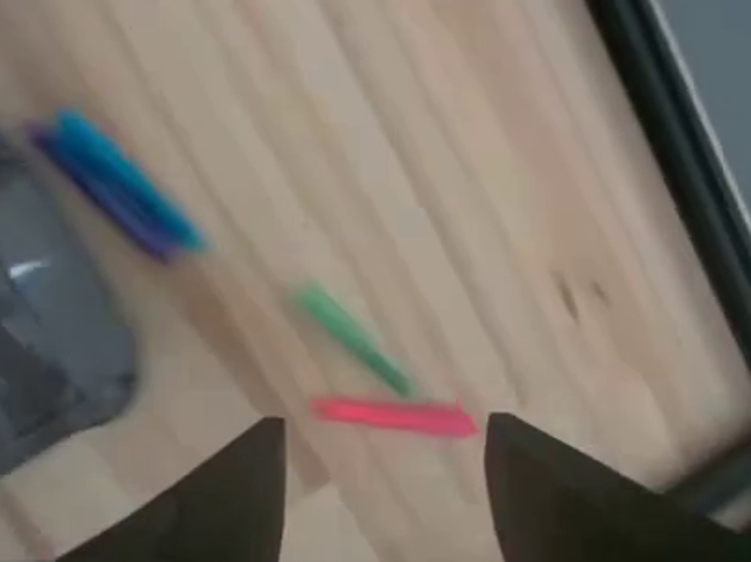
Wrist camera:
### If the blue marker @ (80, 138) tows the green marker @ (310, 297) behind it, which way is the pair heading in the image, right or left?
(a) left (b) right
(a) left

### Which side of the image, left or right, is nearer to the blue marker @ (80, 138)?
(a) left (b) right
(a) left

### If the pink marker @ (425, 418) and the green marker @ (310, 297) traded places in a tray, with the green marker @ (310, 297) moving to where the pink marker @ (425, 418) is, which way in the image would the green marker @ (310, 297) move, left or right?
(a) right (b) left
(a) right

